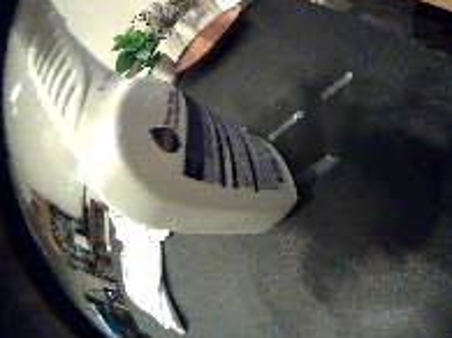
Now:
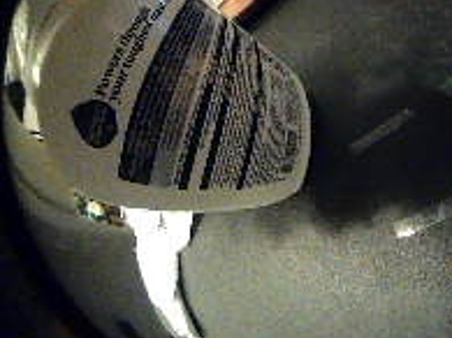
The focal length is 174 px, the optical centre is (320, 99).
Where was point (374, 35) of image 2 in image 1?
[291, 65]
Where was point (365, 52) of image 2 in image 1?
[284, 77]
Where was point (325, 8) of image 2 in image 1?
[266, 47]
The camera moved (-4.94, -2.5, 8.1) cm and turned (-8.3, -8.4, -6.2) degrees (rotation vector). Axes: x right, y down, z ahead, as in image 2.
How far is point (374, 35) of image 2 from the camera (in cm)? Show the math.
Match in image 1: (291, 65)
Lens distortion: small
Corrected for the turn = (291, 65) rotated by (8.3, 8.4, 6.2) degrees = (321, 37)
Disparity in x = 321 - 374 = -53 px
Pixels from centre = 321 - 320 = 1 px
Depth = (focal length * move right - pixels from centre * move ahead) / disparity = (174 * (-4.94) - 1 * 8.1) / (-53) = (-859.56 - 8.1) / (-53) = -867.66 / (-53) = 16.4 cm
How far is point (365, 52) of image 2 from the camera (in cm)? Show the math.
Match in image 1: (284, 77)
Lens distortion: small
Corrected for the turn = (284, 77) rotated by (8.3, 8.4, 6.2) degrees = (313, 49)
Disparity in x = 313 - 365 = -52 px
Pixels from centre = 313 - 320 = -7 px
Depth = (focal length * move right - pixels from centre * move ahead) / disparity = (174 * (-4.94) - (-7) * 8.1) / (-52) = (-859.56 - (-56.7)) / (-52) = -802.86 / (-52) = 15.4 cm
